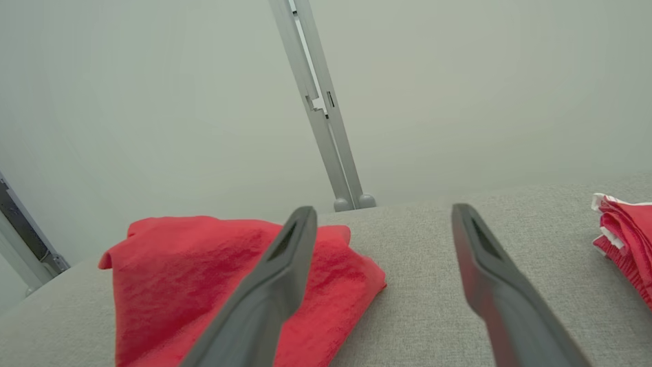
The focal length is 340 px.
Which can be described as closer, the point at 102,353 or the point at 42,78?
the point at 102,353

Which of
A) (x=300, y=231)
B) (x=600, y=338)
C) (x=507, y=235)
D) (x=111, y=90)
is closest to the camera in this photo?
(x=300, y=231)

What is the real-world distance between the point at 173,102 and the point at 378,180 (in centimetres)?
52.5

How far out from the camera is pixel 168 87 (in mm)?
852

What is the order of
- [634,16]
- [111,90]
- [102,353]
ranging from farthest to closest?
[111,90], [634,16], [102,353]

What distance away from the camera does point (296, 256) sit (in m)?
0.089

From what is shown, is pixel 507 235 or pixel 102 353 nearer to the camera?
pixel 507 235

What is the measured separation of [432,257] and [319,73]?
0.530 meters

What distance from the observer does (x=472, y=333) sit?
0.793ft

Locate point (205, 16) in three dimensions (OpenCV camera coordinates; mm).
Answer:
(-254, -355, 762)

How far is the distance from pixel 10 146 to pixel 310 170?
0.882 metres

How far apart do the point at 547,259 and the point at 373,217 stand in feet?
0.743

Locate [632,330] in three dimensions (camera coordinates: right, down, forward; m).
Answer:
(0.206, 0.100, 0.199)

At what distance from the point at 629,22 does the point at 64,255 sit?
5.359 ft

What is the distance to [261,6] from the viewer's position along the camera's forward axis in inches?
28.43

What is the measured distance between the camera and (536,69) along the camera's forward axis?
24.30 inches

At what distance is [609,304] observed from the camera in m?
0.221

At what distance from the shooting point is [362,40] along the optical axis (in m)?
0.690

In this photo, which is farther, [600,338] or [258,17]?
[258,17]

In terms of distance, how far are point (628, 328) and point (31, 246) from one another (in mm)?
1469

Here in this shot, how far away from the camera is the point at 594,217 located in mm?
313

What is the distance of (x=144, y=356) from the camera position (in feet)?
0.827

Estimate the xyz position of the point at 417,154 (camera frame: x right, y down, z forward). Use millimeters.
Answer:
(209, -66, 759)
